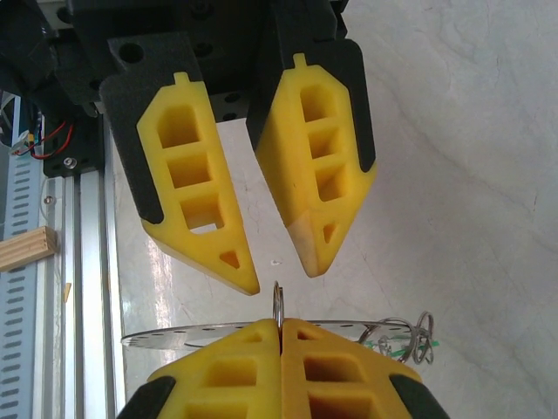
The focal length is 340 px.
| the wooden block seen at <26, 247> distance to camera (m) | 0.358 |
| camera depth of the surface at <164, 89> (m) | 0.089 |
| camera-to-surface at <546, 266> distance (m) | 0.335 |
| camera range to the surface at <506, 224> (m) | 0.352 |
